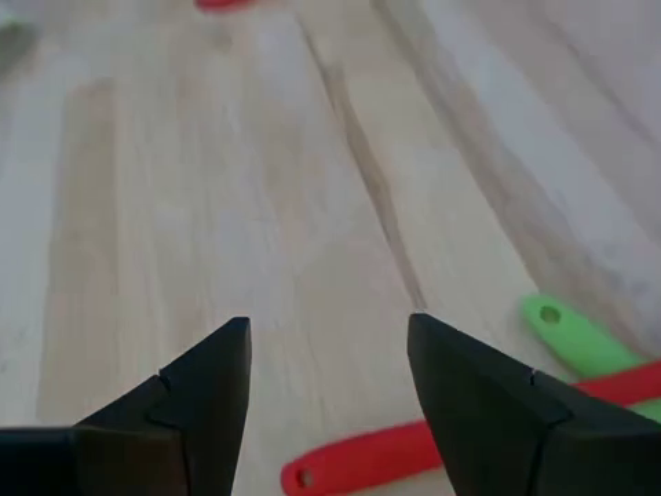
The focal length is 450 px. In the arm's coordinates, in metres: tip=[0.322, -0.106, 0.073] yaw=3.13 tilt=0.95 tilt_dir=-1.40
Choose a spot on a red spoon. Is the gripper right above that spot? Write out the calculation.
Red spoon: at (386, 455)
Going straight down, the gripper lands at: (361, 406)
Error right in the image ≈ 0.008 m
Error up in the image ≈ -0.019 m
Image right, in the arm's axes = (cos(yaw), sin(yaw)) = (cos(3.13), sin(3.13)) = (-1.000, 0.012)
Image up, in the arm's axes = (-sin(yaw), cos(yaw)) = (-0.012, -1.000)
Move = error right × image right + error up × image up = 0.008 × (-1.000, 0.012) + (-0.019) × (-0.012, -1.000) = (-0.008, 0.019) m
Target = tip + move = (0.322, -0.106) + (-0.008, 0.019) = (0.314, -0.087) m
Length of the move = √((-0.008)² + 0.019²) = 0.021 m
Lined up (within 0.02 m)? 0.021 ≥ 0.02, so no
